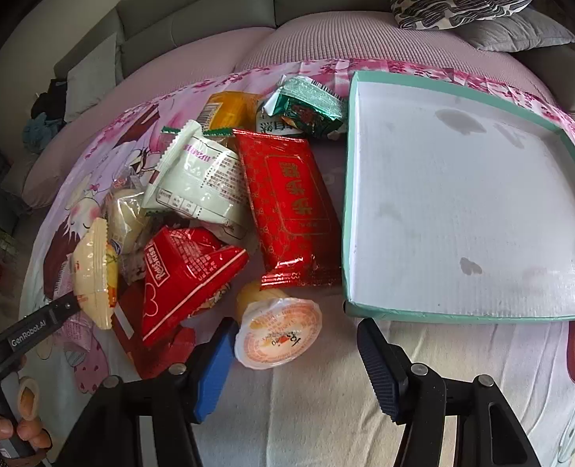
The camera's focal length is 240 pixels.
What is the Euclidean distance between the green packet located at (310, 106) and the white packet located at (196, 178)? No need to be exact.

4 in

Calculate the distance from the long red packet located at (291, 204) to the red triangular packet located at (185, 280). No need to be exact.

They're about 3 in apart.

How far away from the viewer does the teal-rimmed empty tray located at (464, 216) sit? No need to be exact.

I'd estimate 5 in.

From this vantage point, how far off is the long red packet located at (291, 204)? No need to be exact.

I'd estimate 5 in.

I need the actual distance from the teal-rimmed empty tray located at (464, 216) to the jelly cup located at (277, 336), not the on-screen one. No need to be exact.

Around 6 in.

Guess how far the spot at (159, 95) is from the lens. No need to be exact.

The spot at (159, 95) sits about 17 in away.

What's the range from the camera to the spot at (195, 148)? No need to be exact.

It's roughly 6 in from the lens.

